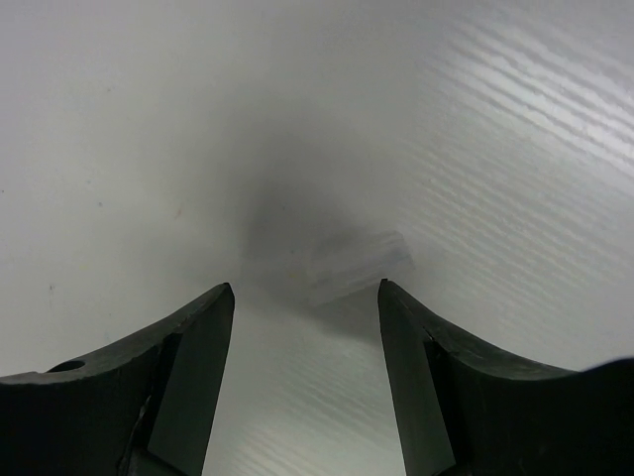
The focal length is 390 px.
what is distance of pixel (557, 275) to the camera Answer: approximately 5.5 inches
Would you say pixel (600, 359) sits under 3 inches away from the camera? Answer: nope
How far into the scene is pixel (429, 213), counting from the camera? Answer: approximately 5.6 inches
Would you say pixel (604, 21) lies more than 2 inches from where the camera is? Answer: yep
